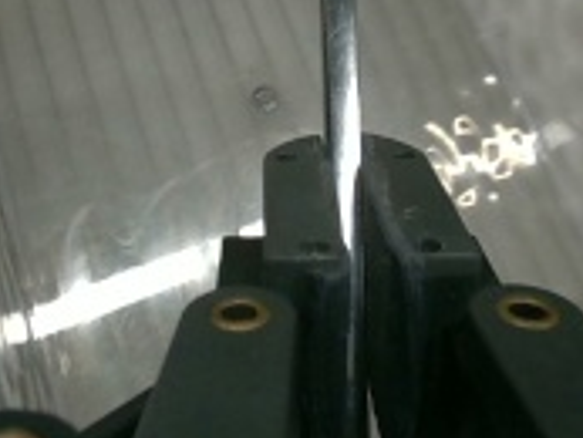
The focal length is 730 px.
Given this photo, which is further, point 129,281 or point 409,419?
point 129,281

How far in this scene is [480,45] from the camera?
0.734 feet

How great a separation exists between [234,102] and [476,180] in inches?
2.87

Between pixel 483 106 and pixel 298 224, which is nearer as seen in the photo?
pixel 298 224

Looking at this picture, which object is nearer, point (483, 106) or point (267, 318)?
point (267, 318)

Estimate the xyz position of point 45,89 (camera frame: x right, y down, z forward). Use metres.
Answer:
(-0.069, -0.036, 0.200)

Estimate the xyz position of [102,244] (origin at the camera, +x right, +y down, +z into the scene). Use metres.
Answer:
(-0.049, 0.006, 0.191)

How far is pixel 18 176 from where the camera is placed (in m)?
0.192

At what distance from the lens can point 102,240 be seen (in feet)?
0.626

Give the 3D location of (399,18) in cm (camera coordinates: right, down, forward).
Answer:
(3.3, -6.2, 22.3)

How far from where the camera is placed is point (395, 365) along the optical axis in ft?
0.273

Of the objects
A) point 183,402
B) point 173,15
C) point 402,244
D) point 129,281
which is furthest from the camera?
point 173,15

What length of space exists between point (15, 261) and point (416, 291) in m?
0.136

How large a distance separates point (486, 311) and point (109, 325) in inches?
5.14

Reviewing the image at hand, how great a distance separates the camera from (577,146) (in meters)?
0.217

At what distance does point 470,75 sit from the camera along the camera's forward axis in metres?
0.220

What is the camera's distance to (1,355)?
16.9 centimetres

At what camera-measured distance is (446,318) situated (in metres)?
0.078

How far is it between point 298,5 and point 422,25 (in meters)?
0.039

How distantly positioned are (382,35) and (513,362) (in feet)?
0.556

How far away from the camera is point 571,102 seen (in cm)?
21.8

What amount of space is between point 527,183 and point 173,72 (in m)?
0.107

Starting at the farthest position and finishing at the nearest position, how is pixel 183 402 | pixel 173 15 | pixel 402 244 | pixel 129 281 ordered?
pixel 173 15 > pixel 129 281 > pixel 402 244 > pixel 183 402
